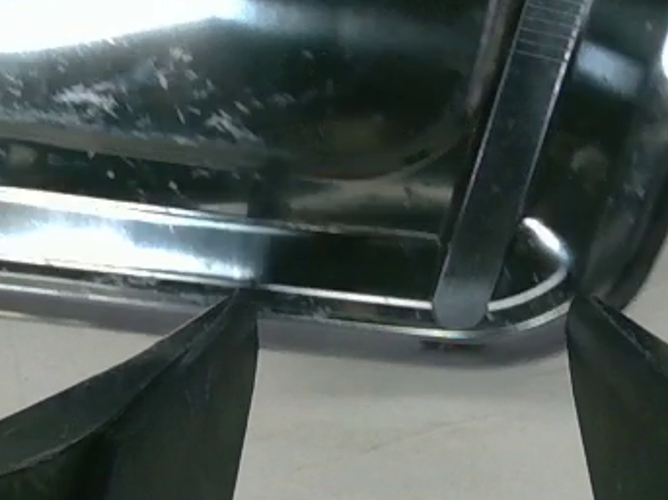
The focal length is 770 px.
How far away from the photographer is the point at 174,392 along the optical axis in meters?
0.104

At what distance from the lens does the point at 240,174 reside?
0.145 m

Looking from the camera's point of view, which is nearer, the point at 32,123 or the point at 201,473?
the point at 201,473

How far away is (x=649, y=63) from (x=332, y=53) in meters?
0.054

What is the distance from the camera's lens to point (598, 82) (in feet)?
0.417

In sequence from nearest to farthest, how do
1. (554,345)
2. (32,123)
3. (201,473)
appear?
(201,473) → (32,123) → (554,345)

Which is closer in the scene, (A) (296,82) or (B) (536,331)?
(A) (296,82)

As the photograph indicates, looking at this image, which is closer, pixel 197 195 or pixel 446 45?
pixel 446 45

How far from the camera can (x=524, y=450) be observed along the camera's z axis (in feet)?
0.611

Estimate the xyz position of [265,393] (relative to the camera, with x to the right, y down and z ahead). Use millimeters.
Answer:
(-15, 33, 181)

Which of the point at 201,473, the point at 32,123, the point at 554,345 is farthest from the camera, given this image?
the point at 554,345

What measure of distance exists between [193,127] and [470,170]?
0.166ft

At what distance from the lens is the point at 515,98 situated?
13.1 centimetres

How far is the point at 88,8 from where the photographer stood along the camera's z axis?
0.129m

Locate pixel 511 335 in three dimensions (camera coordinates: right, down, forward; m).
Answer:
(0.038, 0.018, 0.163)

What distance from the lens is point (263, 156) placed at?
143mm

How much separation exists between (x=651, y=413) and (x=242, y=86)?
0.278 feet

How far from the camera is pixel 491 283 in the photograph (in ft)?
0.508

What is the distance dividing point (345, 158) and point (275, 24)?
0.090 ft

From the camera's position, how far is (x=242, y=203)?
14.9 cm

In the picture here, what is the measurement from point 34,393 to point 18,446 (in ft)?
0.366

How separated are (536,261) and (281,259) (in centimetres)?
5.1

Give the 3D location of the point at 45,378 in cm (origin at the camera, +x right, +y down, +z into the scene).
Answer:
(-6.5, 2.9, 18.3)
